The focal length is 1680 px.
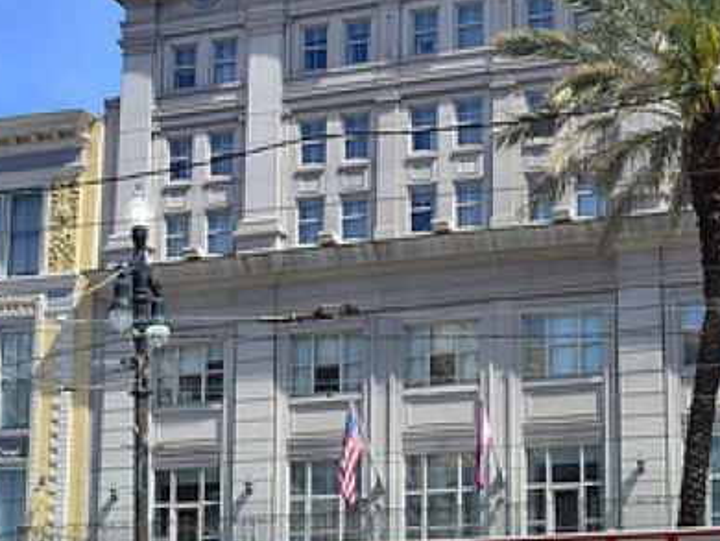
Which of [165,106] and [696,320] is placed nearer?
[696,320]

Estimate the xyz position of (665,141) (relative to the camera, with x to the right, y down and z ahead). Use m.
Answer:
(5.42, -2.31, 29.85)

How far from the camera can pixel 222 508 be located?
42.5 m

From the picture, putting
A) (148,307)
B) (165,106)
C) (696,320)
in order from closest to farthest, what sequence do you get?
1. (148,307)
2. (696,320)
3. (165,106)

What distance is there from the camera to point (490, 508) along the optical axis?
39.4m

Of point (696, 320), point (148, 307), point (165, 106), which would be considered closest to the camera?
point (148, 307)

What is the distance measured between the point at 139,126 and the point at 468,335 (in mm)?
11449

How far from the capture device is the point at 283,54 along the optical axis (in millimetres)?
45766

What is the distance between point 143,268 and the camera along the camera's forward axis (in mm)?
29098

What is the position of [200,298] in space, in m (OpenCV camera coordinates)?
(-4.13, 0.74, 44.58)

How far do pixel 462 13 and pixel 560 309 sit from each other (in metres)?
8.63

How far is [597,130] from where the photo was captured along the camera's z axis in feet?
101

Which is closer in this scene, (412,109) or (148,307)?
(148,307)

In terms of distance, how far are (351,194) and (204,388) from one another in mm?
6296

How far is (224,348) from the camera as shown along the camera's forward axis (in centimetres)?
4390

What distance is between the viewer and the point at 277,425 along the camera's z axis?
140ft

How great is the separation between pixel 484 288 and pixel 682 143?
1251cm

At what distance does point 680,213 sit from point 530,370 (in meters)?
7.50

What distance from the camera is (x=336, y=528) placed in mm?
41156

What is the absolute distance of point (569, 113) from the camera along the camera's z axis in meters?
29.3

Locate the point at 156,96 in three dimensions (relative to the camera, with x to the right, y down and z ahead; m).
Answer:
(-5.46, -4.64, 46.91)

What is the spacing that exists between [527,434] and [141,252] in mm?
14145
